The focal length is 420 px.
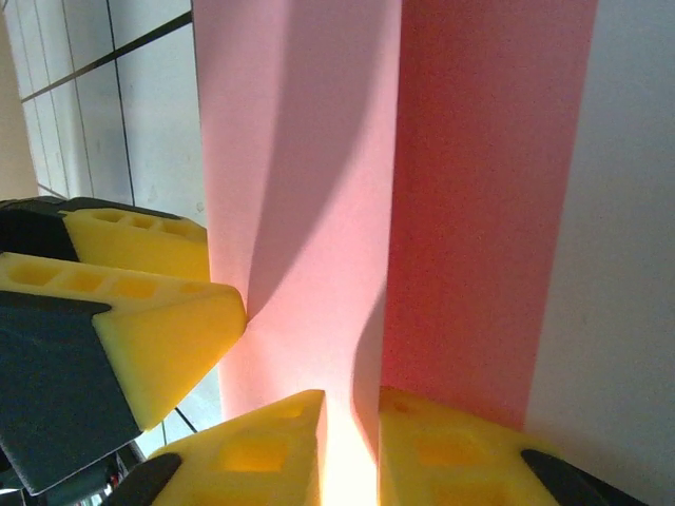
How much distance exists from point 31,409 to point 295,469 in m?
0.08

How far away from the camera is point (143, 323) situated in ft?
0.32

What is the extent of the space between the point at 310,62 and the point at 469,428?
3.35 inches

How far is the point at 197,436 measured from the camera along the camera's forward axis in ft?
0.23

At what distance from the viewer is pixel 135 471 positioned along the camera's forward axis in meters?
0.06

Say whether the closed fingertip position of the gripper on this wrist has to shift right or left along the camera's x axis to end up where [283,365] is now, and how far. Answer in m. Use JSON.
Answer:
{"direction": "left", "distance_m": 0.018}

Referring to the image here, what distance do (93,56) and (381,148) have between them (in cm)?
24.4

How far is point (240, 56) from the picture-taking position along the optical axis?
4.63 inches

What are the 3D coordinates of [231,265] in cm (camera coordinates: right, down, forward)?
(-3.5, 0.3, 13.7)

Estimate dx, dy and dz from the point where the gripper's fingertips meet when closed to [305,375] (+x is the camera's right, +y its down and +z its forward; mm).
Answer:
(-11, -1, 24)

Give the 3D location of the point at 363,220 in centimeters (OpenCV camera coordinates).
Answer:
(0.6, -0.8, 9.4)

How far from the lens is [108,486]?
1.315 ft

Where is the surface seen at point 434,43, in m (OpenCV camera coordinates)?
(0.018, -0.041, 0.079)

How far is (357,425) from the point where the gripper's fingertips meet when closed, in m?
0.01

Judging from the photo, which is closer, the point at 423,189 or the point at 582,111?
the point at 582,111

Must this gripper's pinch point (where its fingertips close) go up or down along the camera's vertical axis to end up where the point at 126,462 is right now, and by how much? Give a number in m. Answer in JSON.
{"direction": "down", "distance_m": 0.155}

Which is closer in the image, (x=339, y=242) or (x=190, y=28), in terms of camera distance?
(x=339, y=242)

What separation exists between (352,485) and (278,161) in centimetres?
8.9

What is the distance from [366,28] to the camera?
0.282 ft

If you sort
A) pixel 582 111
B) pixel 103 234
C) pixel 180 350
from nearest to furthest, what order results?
pixel 582 111 → pixel 180 350 → pixel 103 234

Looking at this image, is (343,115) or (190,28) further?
(190,28)

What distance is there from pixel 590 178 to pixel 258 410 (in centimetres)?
6.9

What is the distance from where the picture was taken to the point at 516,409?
0.263ft

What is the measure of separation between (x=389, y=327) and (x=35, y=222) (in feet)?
0.39

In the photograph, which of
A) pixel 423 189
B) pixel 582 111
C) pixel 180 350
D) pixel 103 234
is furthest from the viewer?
pixel 103 234

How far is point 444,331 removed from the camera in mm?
90

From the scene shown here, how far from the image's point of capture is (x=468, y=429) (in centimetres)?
7.0
